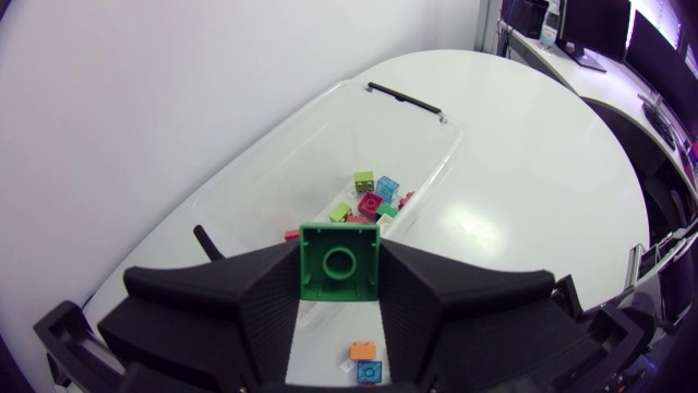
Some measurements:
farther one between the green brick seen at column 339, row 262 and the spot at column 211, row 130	The spot at column 211, row 130
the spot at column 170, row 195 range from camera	45.9 cm
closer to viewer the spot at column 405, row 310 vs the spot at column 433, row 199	The spot at column 405, row 310
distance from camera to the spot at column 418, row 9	70.3 cm
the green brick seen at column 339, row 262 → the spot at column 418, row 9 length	92.5 cm
